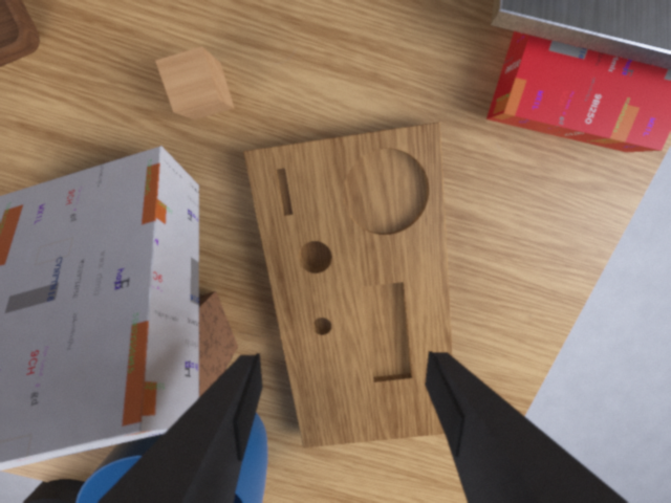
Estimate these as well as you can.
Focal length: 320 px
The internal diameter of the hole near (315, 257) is 2.2 cm.
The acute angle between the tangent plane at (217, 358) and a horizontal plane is 90 degrees.
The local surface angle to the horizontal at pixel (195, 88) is 0 degrees.
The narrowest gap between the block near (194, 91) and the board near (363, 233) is 2.7 cm.
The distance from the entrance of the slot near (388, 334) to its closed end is 0.6 cm.
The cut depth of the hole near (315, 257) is 1.3 cm.
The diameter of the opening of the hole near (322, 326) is 1.3 cm.
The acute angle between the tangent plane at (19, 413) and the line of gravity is 49 degrees.
